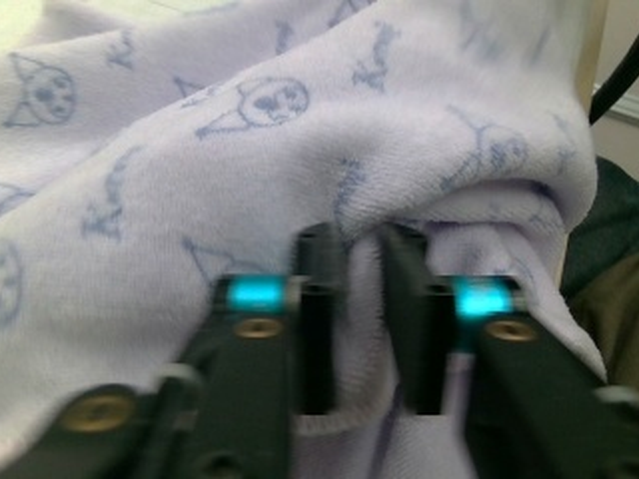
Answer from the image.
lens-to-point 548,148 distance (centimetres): 13.5
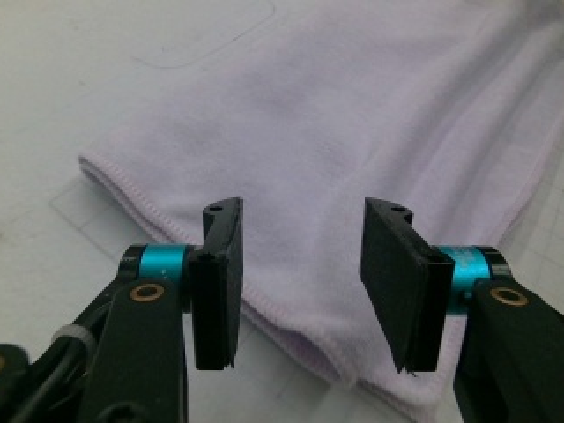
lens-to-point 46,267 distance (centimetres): 16.2
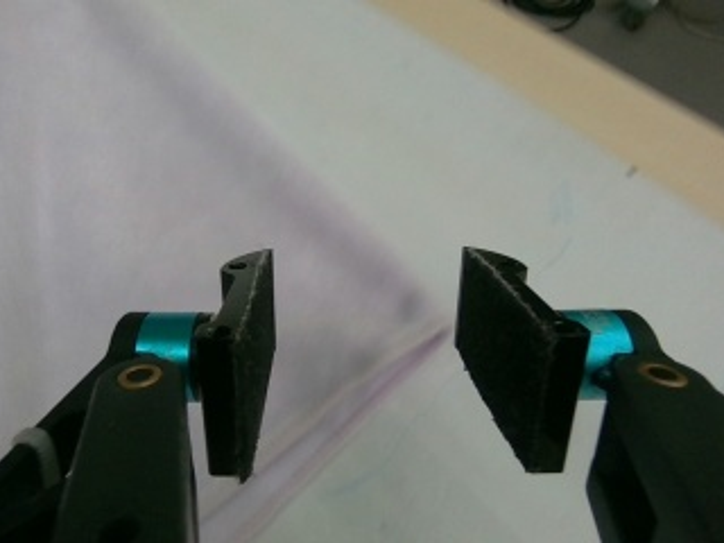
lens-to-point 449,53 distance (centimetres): 25.8
